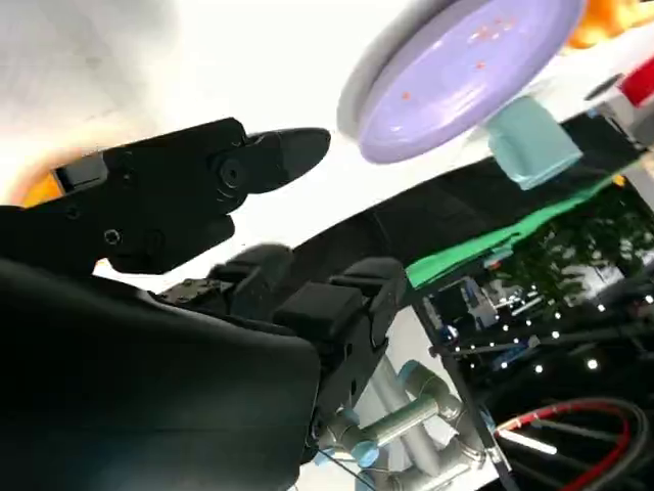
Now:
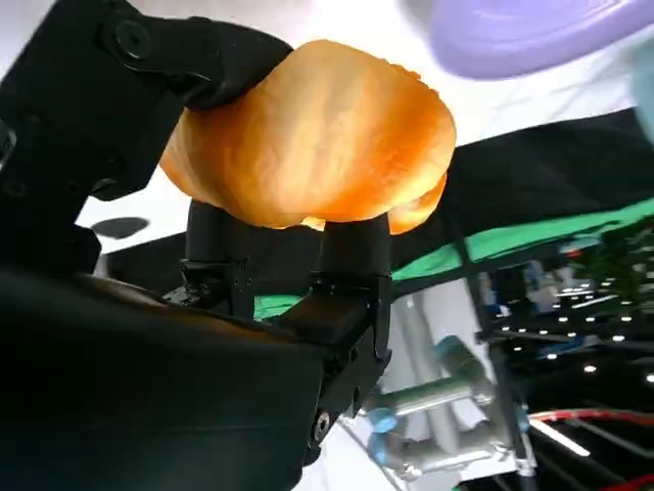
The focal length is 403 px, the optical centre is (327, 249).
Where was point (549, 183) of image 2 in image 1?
[459, 212]
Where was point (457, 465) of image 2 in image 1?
[443, 485]
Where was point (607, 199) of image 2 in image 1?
[505, 218]
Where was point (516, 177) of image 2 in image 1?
[433, 212]
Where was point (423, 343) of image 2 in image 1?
[386, 375]
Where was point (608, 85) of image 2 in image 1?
[477, 143]
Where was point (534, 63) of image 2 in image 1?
[424, 145]
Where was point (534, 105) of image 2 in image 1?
[432, 163]
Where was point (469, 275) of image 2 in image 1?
[415, 302]
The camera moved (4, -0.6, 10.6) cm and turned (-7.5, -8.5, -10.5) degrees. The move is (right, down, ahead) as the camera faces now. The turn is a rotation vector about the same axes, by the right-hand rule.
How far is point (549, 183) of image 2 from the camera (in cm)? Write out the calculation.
Same point in image 1: (459, 212)
Lens distortion: small
With the camera's turn undone = (459, 212) rotated by (7.5, 8.5, 10.5) degrees = (542, 187)
Shift in x = 542 - 549 = -7 px, too small to triangulate
Depth by eye: about 77.6 cm
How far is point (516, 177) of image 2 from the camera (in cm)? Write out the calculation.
Same point in image 1: (433, 212)
Lens distortion: small
With the camera's turn undone = (433, 212) rotated by (7.5, 8.5, 10.5) degrees = (513, 182)
Shift in y = 182 - 177 = 5 px, too small to triangulate
Depth by eye: about 78.2 cm
